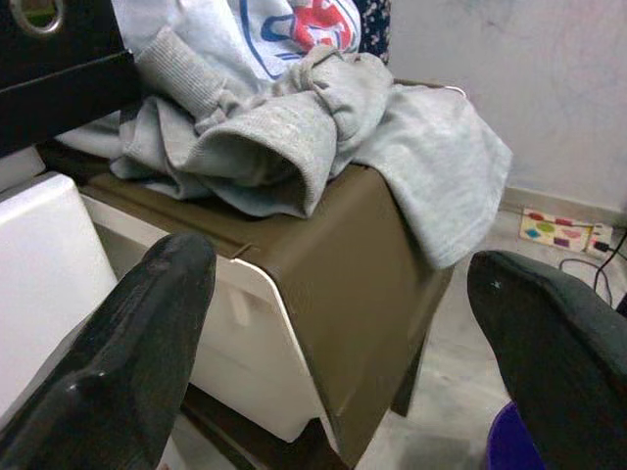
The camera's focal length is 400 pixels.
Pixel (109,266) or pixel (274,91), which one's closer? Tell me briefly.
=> pixel (274,91)
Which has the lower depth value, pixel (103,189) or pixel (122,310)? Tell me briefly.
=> I'd say pixel (122,310).
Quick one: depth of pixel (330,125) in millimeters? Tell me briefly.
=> Maybe 227 millimetres.
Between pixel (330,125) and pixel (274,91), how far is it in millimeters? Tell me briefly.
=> Best guess: 38 millimetres.
